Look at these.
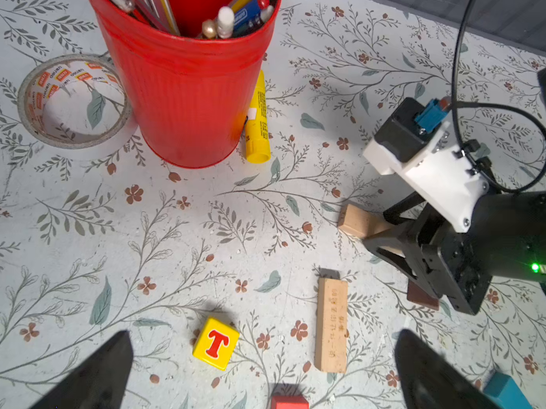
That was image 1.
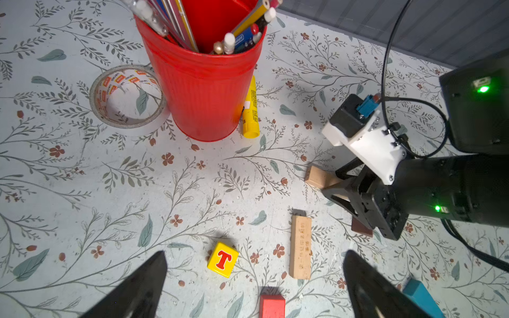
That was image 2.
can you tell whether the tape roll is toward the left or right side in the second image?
Left.
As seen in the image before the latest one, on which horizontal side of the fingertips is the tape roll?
Left.
